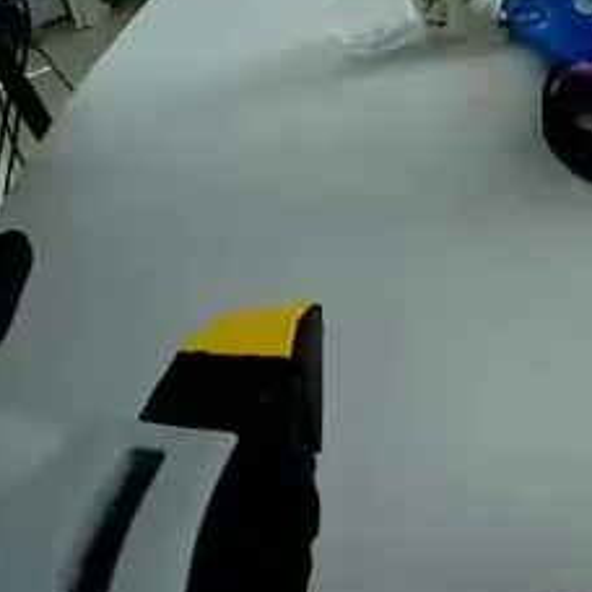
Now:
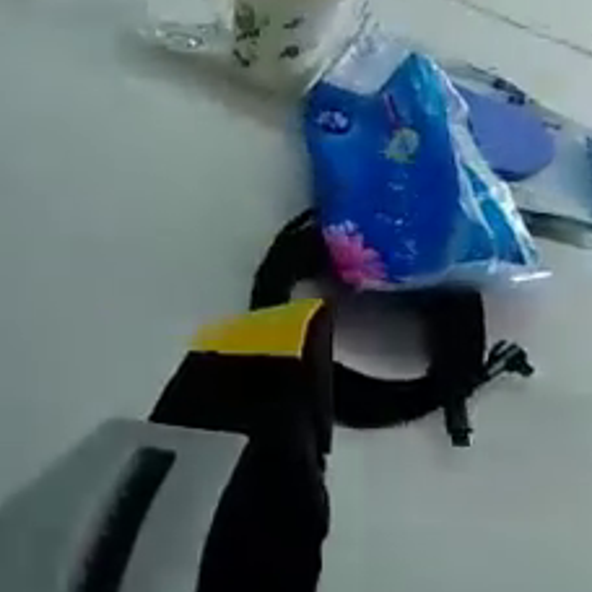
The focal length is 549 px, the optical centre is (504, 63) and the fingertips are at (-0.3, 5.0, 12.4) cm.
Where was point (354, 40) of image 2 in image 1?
out of view
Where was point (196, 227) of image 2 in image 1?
[478, 134]
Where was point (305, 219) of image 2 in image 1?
[551, 82]
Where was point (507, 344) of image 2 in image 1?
out of view
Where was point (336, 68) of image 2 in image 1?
out of view
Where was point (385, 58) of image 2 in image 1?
out of view
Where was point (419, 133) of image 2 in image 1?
out of view
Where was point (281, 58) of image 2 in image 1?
[466, 2]
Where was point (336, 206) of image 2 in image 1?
[567, 61]
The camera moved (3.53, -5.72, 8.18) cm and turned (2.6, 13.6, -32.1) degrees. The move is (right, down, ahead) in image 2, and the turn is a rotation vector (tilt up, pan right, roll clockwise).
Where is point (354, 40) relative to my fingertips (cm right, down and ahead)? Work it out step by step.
Match in image 1: out of view, so can't triangulate
Depth ≈ 34.6 cm
Right of the camera ≈ -9.7 cm
Down from the camera ≈ -1.5 cm
From the fingertips = (right, down, depth) - fingertips = (-9.7, -1.5, 34.6) - (-0.3, 5.0, 12.4) = (-9.4, -6.5, 22.2) cm
Would the fingertips close on that exact spot? no
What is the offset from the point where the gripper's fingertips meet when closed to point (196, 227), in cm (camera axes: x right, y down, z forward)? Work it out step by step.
Match in image 1: (478, 134)
Lens distortion: too large to triangulate
Depth ≈ 21.5 cm
Right of the camera ≈ -14.2 cm
Down from the camera ≈ 7.5 cm
From the fingertips = (right, down, depth) - fingertips = (-14.2, 7.5, 21.5) - (-0.3, 5.0, 12.4) = (-13.9, 2.5, 9.1) cm
Would the fingertips close on that exact spot? no
